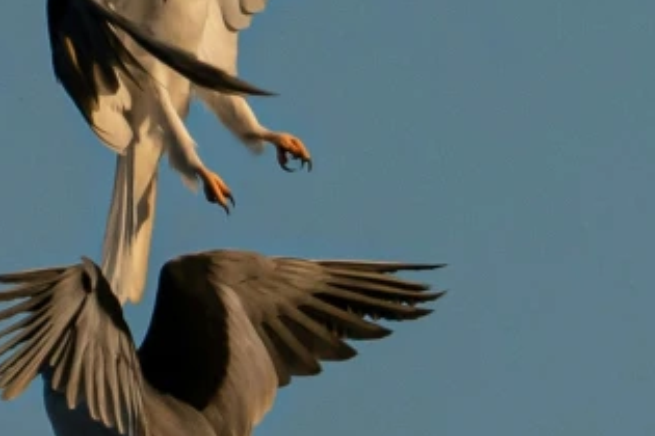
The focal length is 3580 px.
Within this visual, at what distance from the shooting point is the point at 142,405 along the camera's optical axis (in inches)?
839

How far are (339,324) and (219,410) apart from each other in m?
1.13

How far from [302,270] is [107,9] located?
2.56 meters

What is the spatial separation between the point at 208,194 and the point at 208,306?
1076 millimetres

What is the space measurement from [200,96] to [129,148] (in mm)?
544

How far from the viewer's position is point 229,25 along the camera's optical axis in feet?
73.9

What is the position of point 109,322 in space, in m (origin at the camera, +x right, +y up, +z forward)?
(-1.28, -0.61, 20.90)

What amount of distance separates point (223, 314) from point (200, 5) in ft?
6.40

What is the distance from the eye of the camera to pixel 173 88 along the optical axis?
21631mm

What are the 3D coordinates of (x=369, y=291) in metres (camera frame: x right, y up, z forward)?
(0.26, -0.47, 22.75)

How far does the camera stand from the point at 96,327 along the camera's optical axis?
2080 cm

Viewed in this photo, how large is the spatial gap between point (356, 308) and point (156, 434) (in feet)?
6.03

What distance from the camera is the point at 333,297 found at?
74.3 feet

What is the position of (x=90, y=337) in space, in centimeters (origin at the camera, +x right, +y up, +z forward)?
(-138, -69, 2076)

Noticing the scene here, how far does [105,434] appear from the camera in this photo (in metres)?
21.2

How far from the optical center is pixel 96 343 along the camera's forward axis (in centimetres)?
2079

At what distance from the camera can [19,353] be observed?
20331 millimetres

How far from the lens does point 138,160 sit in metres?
21.7
